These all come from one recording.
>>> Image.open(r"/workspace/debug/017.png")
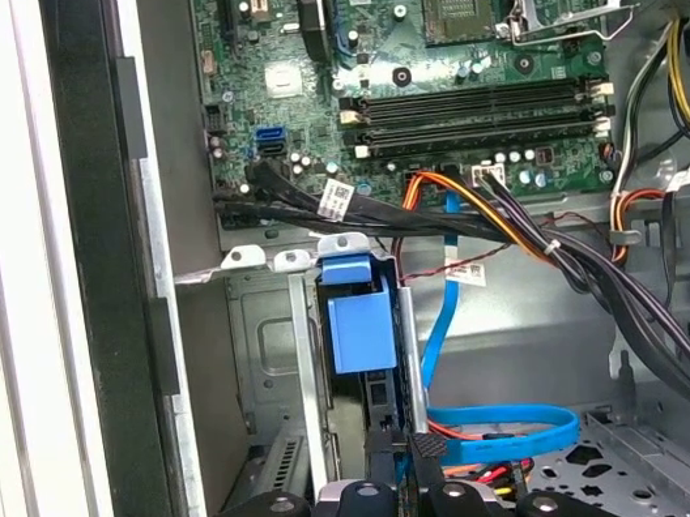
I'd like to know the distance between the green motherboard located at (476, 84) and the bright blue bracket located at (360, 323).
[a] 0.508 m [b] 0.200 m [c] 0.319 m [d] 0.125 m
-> b
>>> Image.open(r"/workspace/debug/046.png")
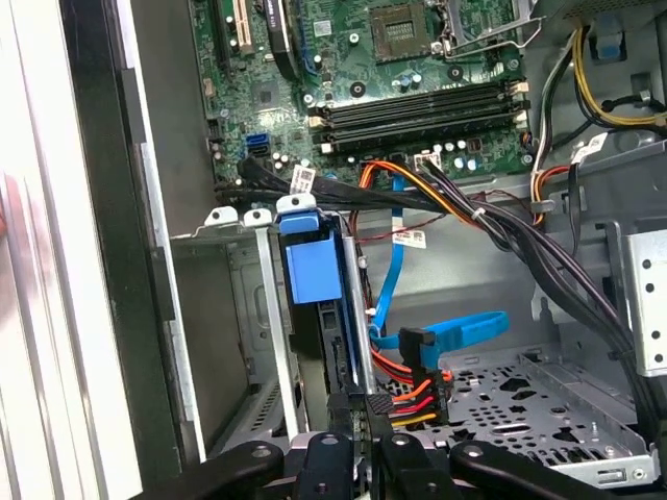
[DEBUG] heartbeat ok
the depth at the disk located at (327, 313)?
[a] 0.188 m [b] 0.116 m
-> a
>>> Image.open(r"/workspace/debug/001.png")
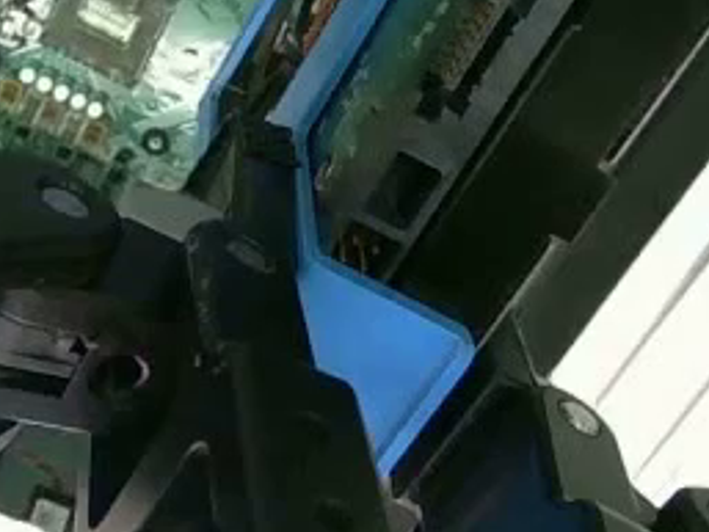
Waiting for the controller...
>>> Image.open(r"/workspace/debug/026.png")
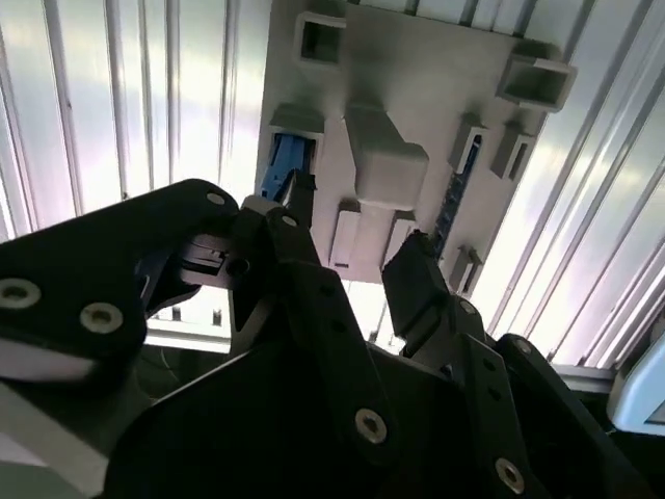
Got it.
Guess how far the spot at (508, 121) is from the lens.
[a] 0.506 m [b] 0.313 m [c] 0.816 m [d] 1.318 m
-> b
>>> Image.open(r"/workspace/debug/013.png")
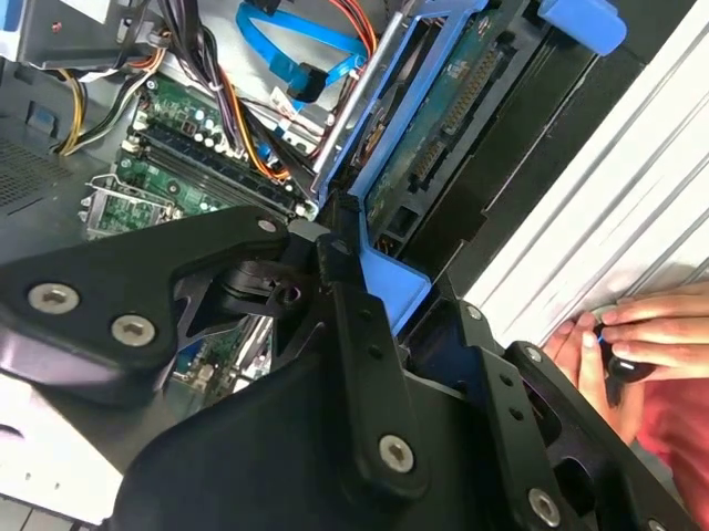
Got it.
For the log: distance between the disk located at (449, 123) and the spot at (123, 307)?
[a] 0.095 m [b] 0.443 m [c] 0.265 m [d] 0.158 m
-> a
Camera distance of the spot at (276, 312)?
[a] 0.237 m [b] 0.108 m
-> b
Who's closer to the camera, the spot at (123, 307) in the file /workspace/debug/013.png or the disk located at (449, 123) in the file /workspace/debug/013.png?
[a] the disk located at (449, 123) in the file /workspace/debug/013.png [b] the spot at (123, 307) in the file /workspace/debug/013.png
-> b
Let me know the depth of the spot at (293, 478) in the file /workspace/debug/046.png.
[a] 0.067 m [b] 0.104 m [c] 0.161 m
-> b
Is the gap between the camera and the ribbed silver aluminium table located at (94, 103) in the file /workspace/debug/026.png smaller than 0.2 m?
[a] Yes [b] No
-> b
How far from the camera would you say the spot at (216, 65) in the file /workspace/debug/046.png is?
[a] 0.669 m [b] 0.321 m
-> b
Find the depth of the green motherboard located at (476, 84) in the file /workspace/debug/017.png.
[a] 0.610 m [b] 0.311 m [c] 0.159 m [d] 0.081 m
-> b
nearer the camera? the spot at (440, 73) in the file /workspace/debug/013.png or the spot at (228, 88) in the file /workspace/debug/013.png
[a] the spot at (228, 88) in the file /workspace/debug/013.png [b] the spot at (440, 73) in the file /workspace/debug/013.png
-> b
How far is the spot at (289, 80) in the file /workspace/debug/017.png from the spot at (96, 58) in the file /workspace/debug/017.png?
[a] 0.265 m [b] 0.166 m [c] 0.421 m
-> b
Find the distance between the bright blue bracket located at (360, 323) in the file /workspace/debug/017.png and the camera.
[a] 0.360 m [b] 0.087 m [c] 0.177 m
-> c
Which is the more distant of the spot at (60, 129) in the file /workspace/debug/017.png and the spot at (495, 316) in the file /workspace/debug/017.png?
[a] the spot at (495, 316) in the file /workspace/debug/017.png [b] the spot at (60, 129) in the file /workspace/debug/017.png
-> a
